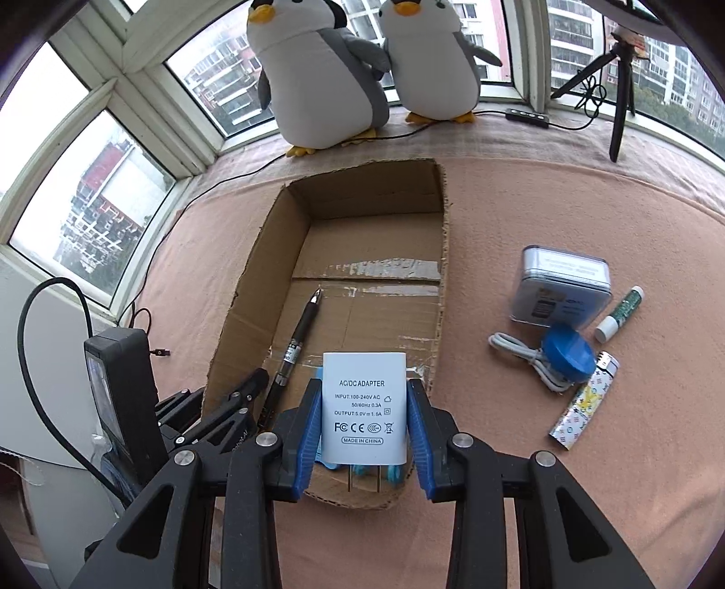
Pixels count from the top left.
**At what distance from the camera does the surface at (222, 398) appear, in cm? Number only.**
21.1

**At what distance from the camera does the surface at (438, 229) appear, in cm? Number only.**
24.9

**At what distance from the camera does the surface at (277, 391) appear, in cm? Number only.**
22.8

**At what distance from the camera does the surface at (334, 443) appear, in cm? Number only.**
10.7

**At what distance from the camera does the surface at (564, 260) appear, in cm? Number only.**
14.2

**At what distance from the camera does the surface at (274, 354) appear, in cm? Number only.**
26.0

